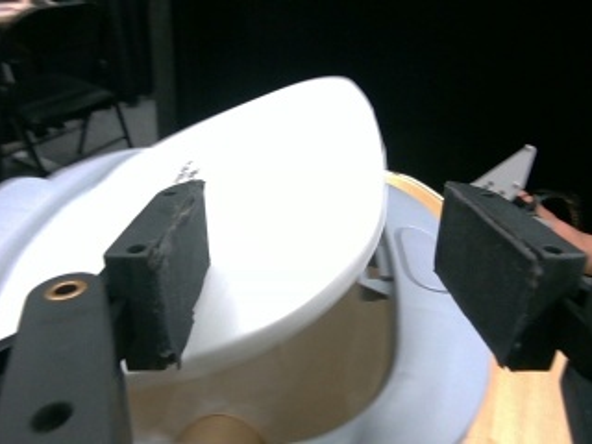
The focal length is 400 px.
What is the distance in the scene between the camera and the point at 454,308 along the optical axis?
0.514 ft

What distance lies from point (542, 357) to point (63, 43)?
1819mm

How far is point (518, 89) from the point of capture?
2.300ft

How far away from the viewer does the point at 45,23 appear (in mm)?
1375

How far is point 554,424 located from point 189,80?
130.6 cm

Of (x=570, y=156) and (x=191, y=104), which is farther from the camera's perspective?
(x=191, y=104)

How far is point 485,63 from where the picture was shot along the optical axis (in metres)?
0.71

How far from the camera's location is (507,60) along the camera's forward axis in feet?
2.26

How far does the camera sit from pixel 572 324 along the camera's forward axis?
72mm

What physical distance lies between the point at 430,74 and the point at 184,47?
32.97 inches

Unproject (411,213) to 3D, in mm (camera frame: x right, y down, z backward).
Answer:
(61, -4, -210)

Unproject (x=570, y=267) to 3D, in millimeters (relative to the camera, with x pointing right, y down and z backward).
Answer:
(49, 8, -71)

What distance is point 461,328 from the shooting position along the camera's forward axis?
0.15 metres

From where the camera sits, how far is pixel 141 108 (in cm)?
217.8

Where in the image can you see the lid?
(283, 185)

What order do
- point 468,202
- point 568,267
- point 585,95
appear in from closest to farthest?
point 568,267, point 468,202, point 585,95

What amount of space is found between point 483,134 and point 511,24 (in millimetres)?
191

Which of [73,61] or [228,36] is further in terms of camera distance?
[73,61]
